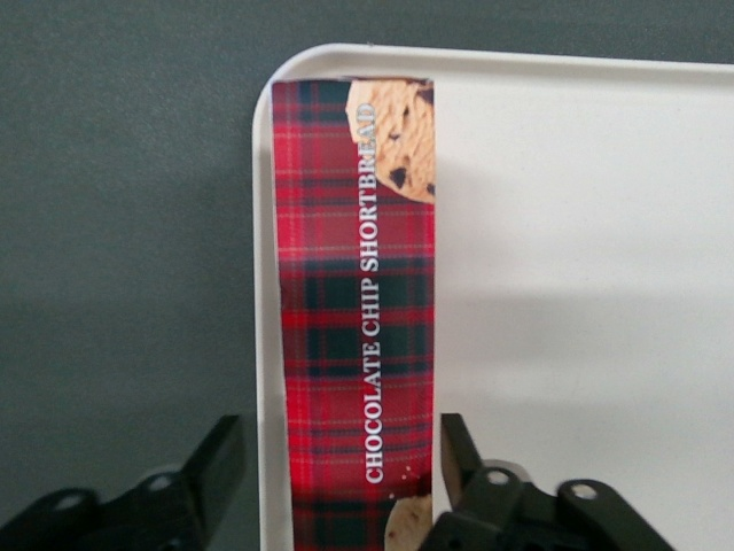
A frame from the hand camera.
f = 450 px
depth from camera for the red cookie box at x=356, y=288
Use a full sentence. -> The red cookie box at x=356, y=288 appears at a camera distance of 0.123 m.
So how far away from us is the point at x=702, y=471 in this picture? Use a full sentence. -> The distance between the lens and the point at x=702, y=471 is 0.225 m.
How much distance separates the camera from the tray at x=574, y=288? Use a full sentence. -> Along the camera's viewing axis, the tray at x=574, y=288 is 0.207 m out.
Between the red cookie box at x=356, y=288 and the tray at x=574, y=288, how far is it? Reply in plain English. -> Straight-line distance, the tray at x=574, y=288 to the red cookie box at x=356, y=288: 0.129 m.
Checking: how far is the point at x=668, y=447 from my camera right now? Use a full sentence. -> The distance between the lens and the point at x=668, y=447 is 0.221 m.
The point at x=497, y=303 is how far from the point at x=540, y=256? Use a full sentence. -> The distance separating the point at x=540, y=256 and the point at x=497, y=303 is roughly 0.029 m.
